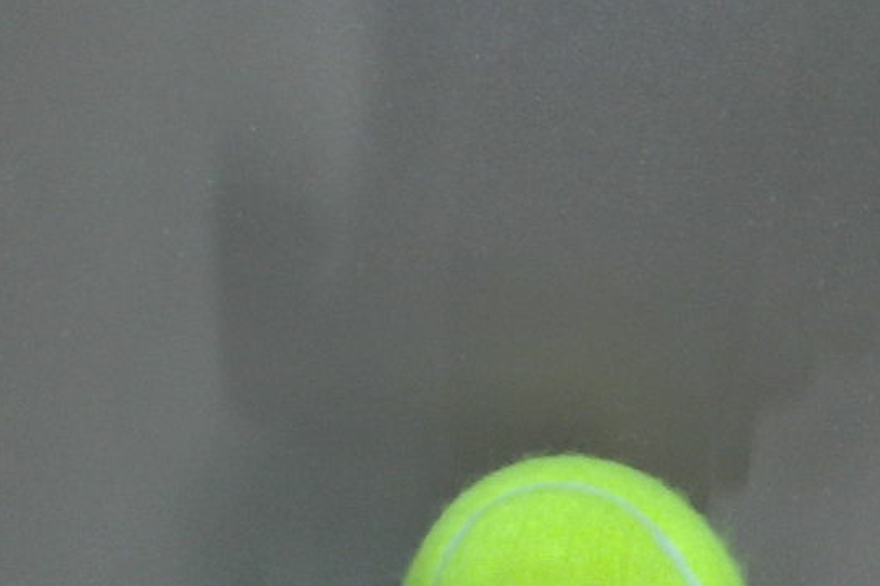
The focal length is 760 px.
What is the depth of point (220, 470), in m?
0.183
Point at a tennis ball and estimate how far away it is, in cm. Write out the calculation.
Position in the image: (552, 527)
Edge pixels: (432, 527), (710, 527)
Size in pixels = 710 - 432 = 278 px
True size ≈ 5.3 cm
Depth = focal length · true size / size in pixels = 760 · 5.3 / 278 = 14.5 cm
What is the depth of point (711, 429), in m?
0.178
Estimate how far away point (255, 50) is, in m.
0.171
